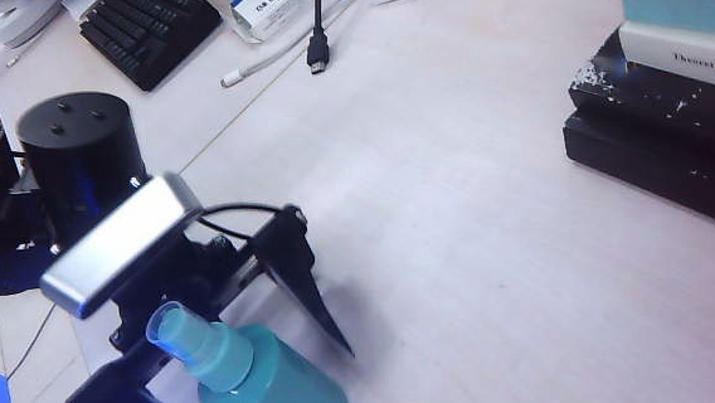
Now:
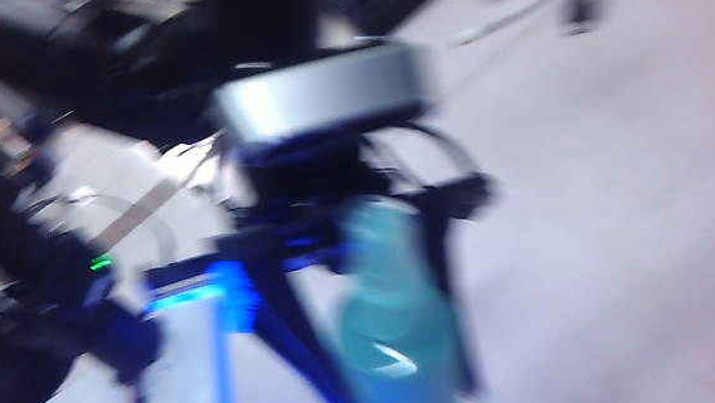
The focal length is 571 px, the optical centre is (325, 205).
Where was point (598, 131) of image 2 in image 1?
[339, 154]
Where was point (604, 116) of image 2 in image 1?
[343, 141]
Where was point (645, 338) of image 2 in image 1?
[379, 321]
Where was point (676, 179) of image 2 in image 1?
[395, 187]
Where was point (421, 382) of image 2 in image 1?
moved
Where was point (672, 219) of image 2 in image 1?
[394, 220]
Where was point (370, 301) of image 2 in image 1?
moved
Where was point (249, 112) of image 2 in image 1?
moved
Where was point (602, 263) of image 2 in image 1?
[346, 265]
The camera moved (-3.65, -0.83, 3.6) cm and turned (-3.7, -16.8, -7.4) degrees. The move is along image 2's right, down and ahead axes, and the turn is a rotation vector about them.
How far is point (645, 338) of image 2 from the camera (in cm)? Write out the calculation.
In image 1: (379, 321)
Lens distortion: small
Corrected for the turn = (379, 321) rotated by (3.7, 16.8, 7.4) degrees = (541, 307)
Shift in x = 541 − 645 = -104 px
Pixels from centre = 541 − 325 = 216 px
Depth = (focal length × move right − pixels from centre × move ahead) ÷ shift = (571 × (-3.65) − 216 × 3.6) ÷ (-104) = (-2084.15 − 777.6) ÷ (-104) = -2861.75 ÷ (-104) = 27.5 cm
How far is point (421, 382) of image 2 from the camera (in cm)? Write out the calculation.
In image 1: it moved, so can't triangulate
Depth ≈ 19.7 cm
